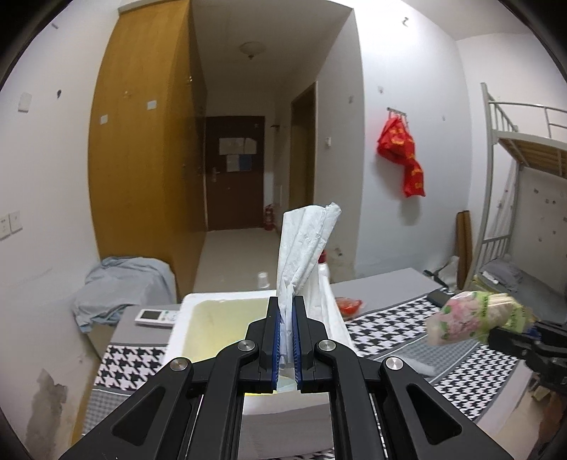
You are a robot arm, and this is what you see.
**Has the surface at (274, 256) got more than 1 m of space between it and the camera? (yes/no)**
yes

**the depth at the surface at (393, 117)?**
1.22 m

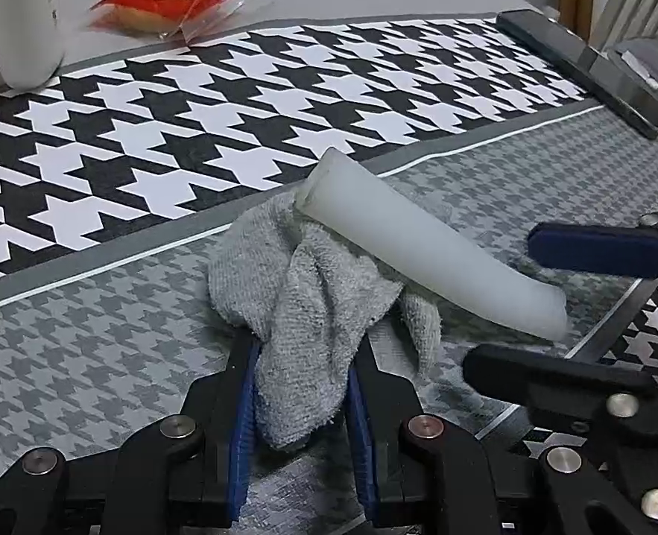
**Has the surface at (483, 302) got more than 0.06 m of space between it and the camera? (yes/no)**
yes

**the depth at the surface at (187, 202)?**
0.16 m

